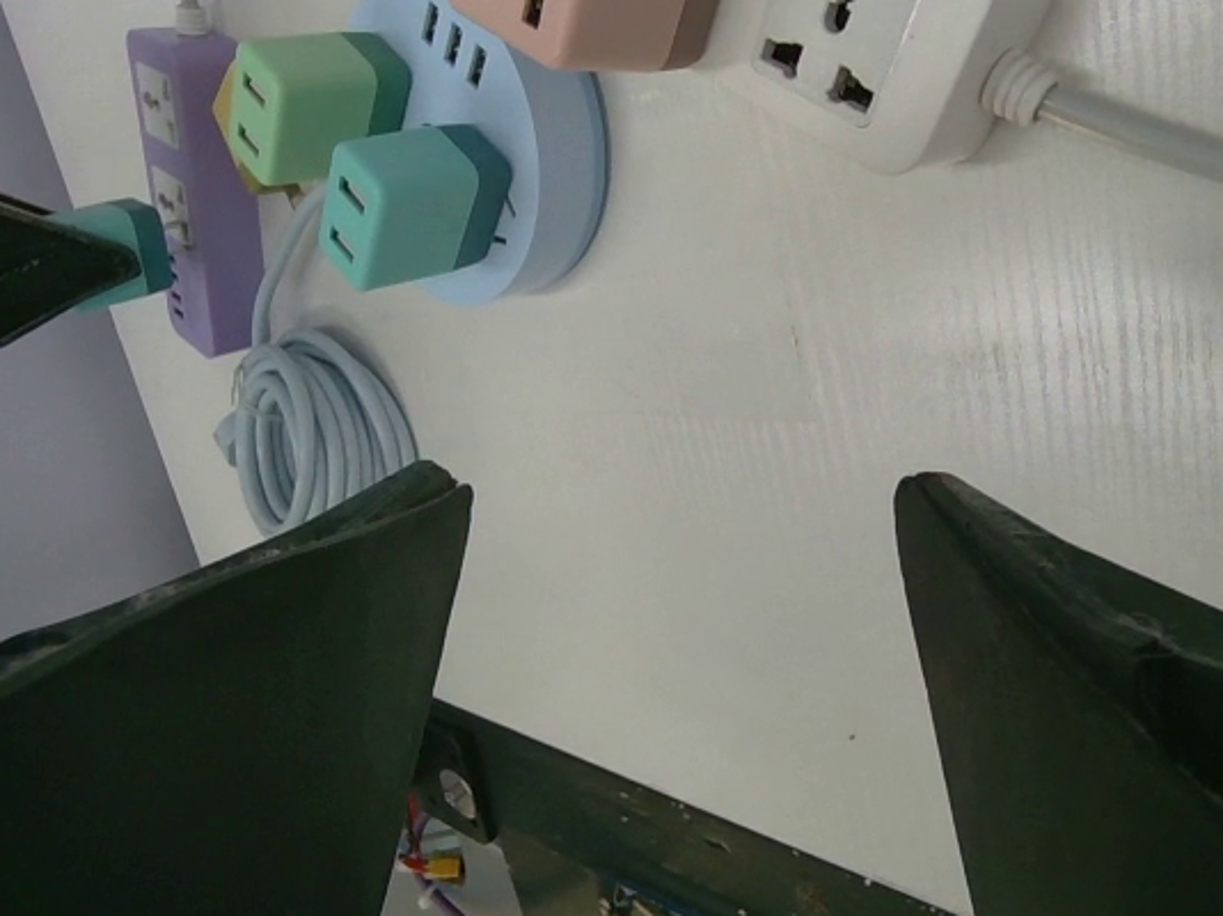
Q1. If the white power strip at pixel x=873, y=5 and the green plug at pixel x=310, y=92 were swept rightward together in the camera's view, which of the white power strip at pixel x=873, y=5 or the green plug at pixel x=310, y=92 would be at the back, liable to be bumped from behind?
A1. the green plug

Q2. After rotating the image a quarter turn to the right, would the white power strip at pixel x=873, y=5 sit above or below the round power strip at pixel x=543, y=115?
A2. below

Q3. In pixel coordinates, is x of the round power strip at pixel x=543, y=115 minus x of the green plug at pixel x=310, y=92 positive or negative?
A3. positive

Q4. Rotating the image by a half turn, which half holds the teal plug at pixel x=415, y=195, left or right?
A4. right

